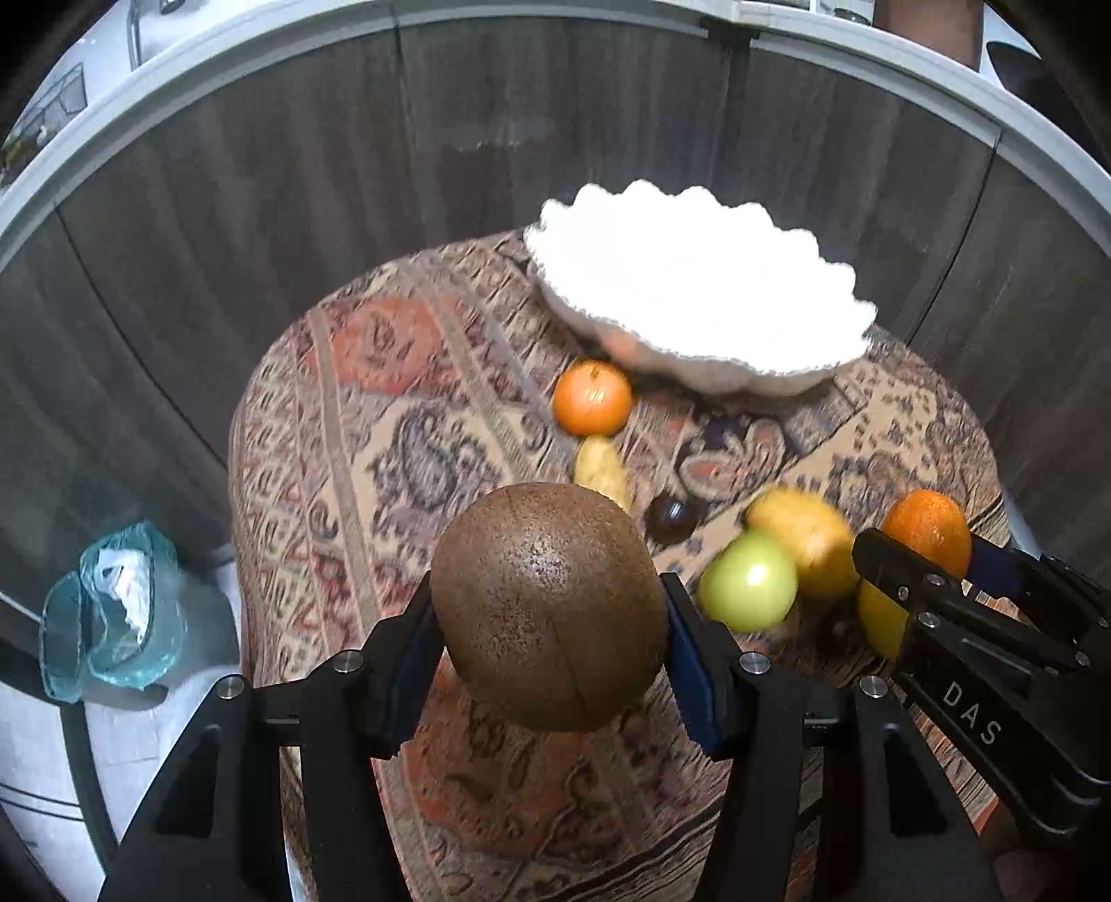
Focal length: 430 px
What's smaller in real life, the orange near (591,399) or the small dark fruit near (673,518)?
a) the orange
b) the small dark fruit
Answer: b
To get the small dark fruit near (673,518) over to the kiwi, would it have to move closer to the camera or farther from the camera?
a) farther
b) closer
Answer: b
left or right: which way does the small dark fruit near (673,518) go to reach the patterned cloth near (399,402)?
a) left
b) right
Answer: a
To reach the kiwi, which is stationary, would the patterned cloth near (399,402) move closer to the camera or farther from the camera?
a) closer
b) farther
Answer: a
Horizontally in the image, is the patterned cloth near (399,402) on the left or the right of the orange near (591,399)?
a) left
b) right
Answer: a
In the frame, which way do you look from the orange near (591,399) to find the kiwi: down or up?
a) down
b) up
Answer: a
